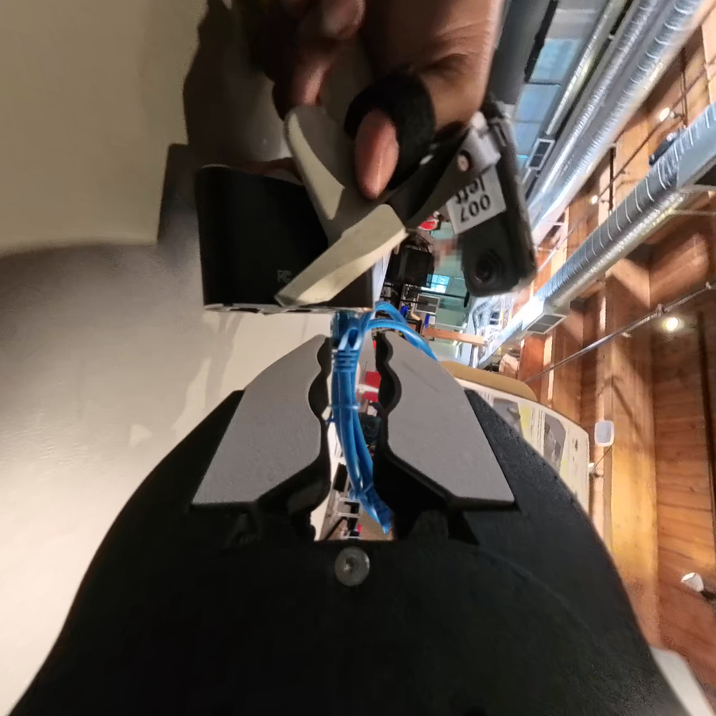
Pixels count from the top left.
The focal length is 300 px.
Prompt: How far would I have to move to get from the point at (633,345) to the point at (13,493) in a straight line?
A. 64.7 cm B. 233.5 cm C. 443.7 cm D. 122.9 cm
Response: C

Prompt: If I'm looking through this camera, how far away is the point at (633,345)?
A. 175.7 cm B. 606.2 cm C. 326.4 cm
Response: C

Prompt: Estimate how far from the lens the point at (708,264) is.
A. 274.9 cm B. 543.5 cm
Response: A

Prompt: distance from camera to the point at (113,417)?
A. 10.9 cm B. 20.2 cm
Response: A

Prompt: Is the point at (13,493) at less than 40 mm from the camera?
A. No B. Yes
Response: A

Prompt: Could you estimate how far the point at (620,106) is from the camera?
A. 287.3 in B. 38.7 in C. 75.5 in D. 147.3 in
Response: D

